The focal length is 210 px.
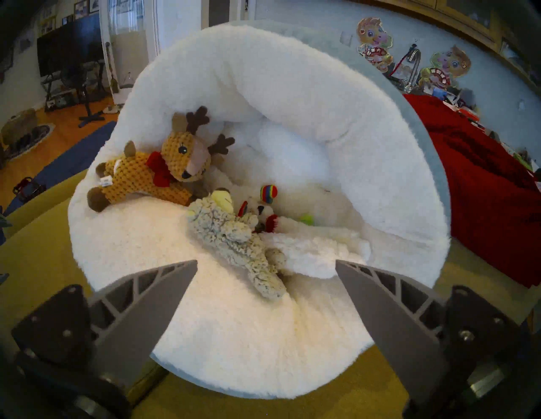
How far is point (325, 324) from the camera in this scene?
224mm

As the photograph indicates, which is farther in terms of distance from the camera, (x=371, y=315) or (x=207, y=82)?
(x=207, y=82)

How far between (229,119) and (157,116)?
102 millimetres

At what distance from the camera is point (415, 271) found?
198 mm

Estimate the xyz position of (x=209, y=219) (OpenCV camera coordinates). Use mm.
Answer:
(-63, 13, 224)

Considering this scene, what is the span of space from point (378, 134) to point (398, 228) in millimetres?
100

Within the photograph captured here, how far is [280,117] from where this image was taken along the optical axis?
0.775ft

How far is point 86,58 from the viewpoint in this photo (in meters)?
2.41

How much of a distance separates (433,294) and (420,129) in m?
0.17

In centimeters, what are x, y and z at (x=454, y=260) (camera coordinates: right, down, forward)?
(34.2, 9.7, 31.9)

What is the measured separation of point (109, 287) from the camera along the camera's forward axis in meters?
0.07

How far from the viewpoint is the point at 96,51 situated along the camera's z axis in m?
2.37

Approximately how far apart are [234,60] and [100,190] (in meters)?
0.22

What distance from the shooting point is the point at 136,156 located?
25.7 centimetres

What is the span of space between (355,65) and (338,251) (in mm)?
184

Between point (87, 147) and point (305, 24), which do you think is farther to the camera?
point (87, 147)

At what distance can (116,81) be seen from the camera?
258.1cm

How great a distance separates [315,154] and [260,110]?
0.382 feet

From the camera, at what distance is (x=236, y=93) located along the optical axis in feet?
0.82

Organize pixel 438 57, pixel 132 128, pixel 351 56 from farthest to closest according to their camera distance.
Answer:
pixel 438 57, pixel 132 128, pixel 351 56

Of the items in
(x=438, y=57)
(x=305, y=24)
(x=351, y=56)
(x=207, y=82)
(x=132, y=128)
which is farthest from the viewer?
(x=305, y=24)

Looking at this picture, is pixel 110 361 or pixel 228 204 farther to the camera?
pixel 228 204

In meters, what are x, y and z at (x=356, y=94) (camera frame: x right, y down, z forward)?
(0.079, -0.100, 0.169)
